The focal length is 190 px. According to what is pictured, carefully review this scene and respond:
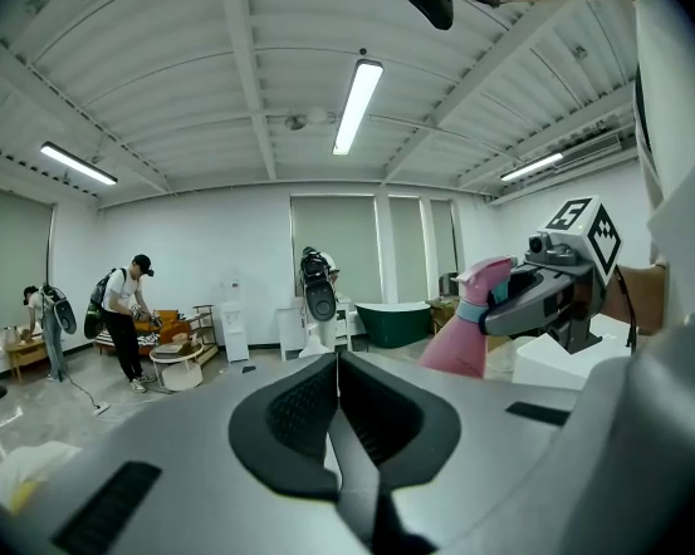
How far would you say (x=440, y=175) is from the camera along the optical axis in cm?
325.8

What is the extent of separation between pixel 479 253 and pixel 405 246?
195.5cm

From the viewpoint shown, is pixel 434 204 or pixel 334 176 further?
pixel 434 204

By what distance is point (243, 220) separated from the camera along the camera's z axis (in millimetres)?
2704

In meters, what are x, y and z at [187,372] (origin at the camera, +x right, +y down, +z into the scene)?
(-1.643, 1.040, 1.502)

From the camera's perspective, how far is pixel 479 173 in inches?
112.46

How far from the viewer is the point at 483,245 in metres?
3.925

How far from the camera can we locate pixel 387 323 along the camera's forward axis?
2.618 metres

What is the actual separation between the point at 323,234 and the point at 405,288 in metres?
1.818

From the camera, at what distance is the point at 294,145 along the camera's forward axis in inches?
81.40

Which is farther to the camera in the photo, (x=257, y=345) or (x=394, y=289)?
(x=394, y=289)

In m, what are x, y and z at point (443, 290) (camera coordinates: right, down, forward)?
(2.069, 0.303, 3.931)

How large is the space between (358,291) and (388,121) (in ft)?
8.414

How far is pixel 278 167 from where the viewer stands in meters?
2.560

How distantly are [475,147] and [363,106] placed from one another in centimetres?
220.1

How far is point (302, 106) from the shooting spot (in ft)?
4.685

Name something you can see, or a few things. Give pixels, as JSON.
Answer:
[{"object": "bottle", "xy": [468, 335]}]

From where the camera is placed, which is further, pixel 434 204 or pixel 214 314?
pixel 434 204
